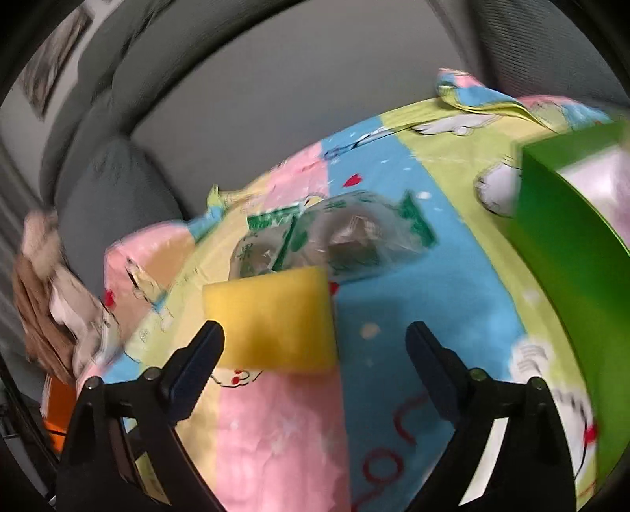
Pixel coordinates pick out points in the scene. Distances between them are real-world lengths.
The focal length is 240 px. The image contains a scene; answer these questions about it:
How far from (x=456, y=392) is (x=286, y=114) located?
483 mm

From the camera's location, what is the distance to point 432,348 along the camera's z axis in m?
0.085

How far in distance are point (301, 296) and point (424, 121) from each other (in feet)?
1.082

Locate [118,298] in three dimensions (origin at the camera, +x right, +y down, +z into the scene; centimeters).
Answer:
(-34.2, 7.3, 31.0)

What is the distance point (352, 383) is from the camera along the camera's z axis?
13.4 centimetres

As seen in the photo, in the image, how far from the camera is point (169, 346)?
0.884 feet

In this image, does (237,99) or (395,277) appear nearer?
(395,277)

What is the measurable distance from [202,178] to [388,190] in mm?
450

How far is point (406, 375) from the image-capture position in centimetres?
12.0

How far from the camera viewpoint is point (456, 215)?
0.565ft

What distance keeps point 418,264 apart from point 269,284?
0.105 metres

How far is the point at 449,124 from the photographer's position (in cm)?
26.3

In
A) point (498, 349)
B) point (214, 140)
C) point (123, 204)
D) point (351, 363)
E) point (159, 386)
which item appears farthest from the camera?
point (214, 140)

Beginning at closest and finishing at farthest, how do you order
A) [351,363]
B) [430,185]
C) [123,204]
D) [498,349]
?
[498,349], [351,363], [430,185], [123,204]

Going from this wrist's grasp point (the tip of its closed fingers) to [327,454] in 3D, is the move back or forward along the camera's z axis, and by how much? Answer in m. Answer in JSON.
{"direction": "back", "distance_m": 0.021}

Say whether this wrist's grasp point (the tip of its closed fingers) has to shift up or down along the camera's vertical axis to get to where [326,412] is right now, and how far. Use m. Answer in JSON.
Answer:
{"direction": "down", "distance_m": 0.061}

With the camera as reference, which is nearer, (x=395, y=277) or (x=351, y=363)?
(x=351, y=363)

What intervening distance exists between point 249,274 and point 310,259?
67 mm

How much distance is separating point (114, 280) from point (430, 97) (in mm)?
664

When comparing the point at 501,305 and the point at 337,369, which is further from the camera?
the point at 337,369

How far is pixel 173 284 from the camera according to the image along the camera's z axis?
1.308 ft

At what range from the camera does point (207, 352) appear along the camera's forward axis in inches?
3.58

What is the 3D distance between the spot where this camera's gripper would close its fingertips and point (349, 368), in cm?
4.2

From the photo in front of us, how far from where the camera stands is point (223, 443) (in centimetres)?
14.2

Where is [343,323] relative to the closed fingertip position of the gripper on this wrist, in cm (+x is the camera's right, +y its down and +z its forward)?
(1.8, 1.1, 3.8)

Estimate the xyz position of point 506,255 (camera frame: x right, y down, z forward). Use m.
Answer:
(0.129, -0.001, 0.127)

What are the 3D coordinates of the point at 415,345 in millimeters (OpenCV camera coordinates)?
(45, 40, 98)
